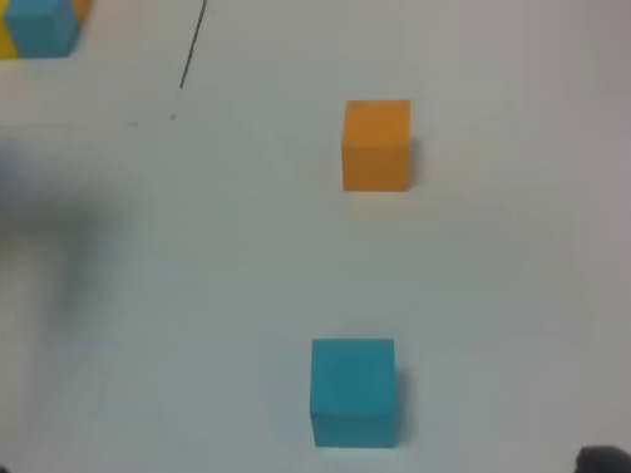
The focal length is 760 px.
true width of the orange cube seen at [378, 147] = 4 cm
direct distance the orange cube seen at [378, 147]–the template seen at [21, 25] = 30 cm
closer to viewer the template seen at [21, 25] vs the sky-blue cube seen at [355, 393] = the sky-blue cube
